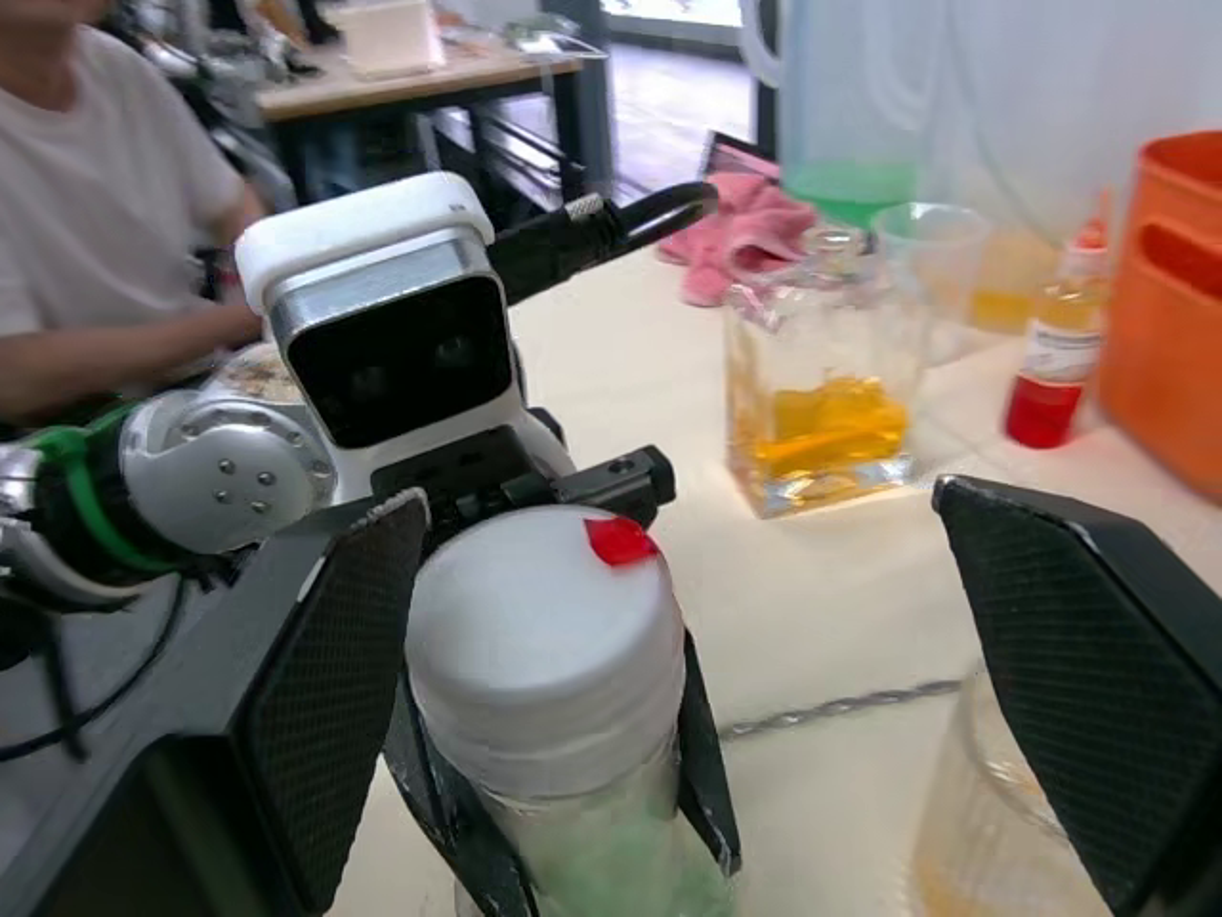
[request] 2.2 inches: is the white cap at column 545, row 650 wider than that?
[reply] No
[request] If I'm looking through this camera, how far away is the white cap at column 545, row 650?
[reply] 3.8 inches
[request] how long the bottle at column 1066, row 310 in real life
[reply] 5.2 inches
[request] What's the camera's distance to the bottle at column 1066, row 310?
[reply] 15.6 inches
